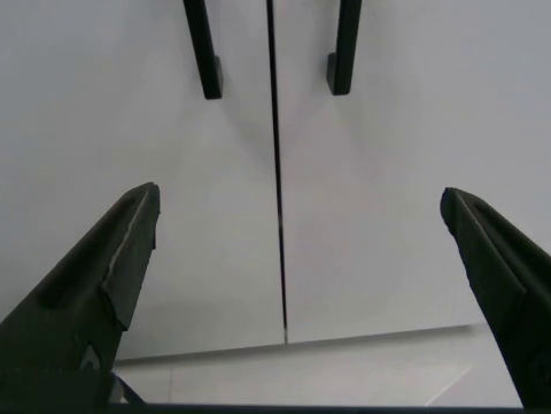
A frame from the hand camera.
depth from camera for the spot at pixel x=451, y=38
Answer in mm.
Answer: ~213 mm
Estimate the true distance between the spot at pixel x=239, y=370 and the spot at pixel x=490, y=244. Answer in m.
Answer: ~0.520 m
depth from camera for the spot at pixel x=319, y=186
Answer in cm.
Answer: ~29.1 cm
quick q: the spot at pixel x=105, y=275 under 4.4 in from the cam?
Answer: yes
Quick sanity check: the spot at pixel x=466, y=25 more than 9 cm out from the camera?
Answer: yes
